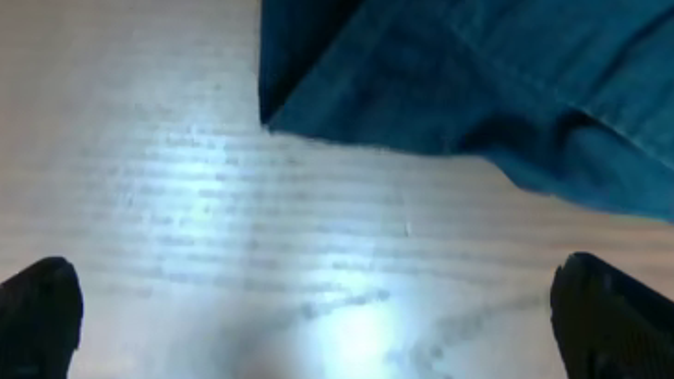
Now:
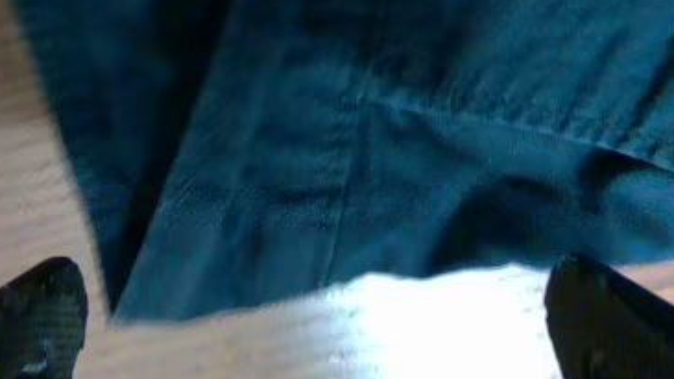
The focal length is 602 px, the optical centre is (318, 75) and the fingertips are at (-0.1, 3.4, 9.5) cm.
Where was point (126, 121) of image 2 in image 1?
[300, 18]
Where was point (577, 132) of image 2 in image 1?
[558, 89]
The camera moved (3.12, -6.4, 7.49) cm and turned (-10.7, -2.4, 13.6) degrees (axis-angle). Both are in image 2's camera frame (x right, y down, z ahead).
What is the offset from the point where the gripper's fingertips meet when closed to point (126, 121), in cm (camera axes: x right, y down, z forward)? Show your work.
Match in image 1: (300, 18)
Lens distortion: small
Corrected for the turn = (300, 18) rotated by (10.7, 2.4, -13.6) degrees = (298, -95)
Parallax in y = -95 - 121 = -216 px
Pixels from centre = -95 - 75 = -170 px
Depth = (focal length * move down - pixels from centre * move ahead) / parallax = (602 * (-6.4) - (-170) * 7.49) / (-216) = (-3852.8 - (-1273.3)) / (-216) = -2579.5 / (-216) = 11.9 cm
Right of the camera = (x - centre x) * depth / focal length = (126 - 318) * 11.9 / 602 = -3.8 cm
Down from the camera = (y - centre y) * depth / focal length = (121 - 75) * 11.9 / 602 = 0.9 cm
From the fingertips = (right, down, depth) - fingertips = (-3.8, 0.9, 11.9) - (-0.1, 3.4, 9.5) = (-3.7, -2.5, 2.4) cm
Would the fingertips close on that exact spot? no
